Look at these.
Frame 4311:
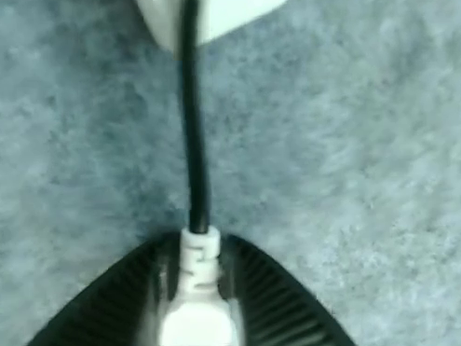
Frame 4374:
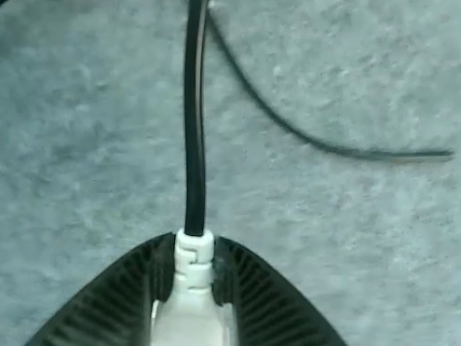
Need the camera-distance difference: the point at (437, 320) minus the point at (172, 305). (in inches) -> 3.2
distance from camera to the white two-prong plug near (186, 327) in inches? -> 4.4
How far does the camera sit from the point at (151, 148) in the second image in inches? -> 7.4
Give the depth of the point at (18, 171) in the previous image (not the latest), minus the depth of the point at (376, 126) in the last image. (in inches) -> -3.0
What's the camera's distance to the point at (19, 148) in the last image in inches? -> 7.7
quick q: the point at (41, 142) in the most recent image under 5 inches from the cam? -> No.
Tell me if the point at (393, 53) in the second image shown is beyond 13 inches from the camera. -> No.
